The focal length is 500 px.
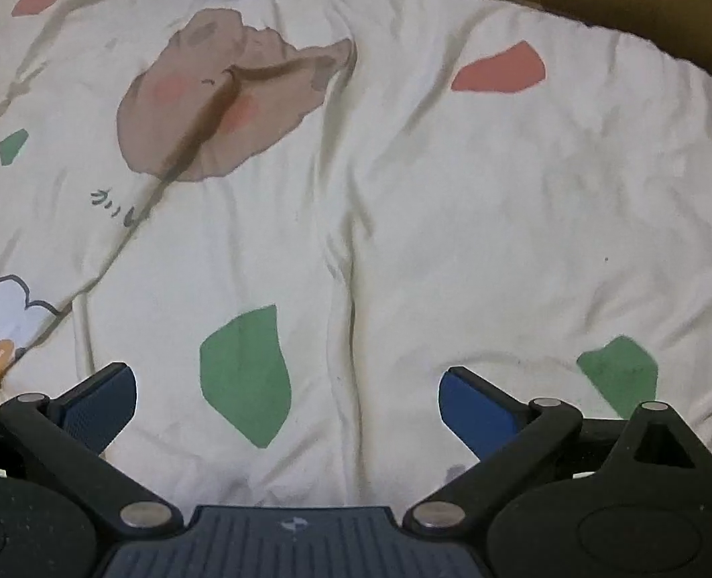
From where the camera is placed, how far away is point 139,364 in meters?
0.275

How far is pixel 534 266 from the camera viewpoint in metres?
0.274

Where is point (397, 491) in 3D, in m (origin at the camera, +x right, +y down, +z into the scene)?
(0.022, 0.099, 0.229)

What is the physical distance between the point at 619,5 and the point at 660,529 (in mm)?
448

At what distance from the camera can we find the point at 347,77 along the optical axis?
0.358 m

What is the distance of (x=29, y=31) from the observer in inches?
17.39

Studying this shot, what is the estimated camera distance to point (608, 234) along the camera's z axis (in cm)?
27.5

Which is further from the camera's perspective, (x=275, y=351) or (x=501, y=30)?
(x=501, y=30)

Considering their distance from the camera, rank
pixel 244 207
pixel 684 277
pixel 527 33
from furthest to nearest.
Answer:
pixel 527 33
pixel 244 207
pixel 684 277

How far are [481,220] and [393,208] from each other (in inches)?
2.16

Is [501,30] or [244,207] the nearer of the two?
[244,207]

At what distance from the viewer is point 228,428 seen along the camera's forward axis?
253mm

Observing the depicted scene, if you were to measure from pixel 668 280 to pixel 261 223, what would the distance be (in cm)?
25.5

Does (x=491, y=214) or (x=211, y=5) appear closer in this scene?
(x=491, y=214)

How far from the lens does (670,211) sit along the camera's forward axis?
0.273 m

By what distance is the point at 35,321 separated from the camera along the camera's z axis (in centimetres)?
29.2

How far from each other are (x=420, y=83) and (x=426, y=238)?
0.444 feet

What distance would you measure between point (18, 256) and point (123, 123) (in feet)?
0.466

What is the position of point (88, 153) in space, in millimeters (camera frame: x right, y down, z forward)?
(-222, -112, 363)

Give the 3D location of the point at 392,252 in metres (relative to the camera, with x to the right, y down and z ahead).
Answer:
(0.021, -0.021, 0.289)

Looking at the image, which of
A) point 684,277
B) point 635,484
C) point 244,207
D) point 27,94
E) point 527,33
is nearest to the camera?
point 635,484

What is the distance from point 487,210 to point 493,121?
76 mm

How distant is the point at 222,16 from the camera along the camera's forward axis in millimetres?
415
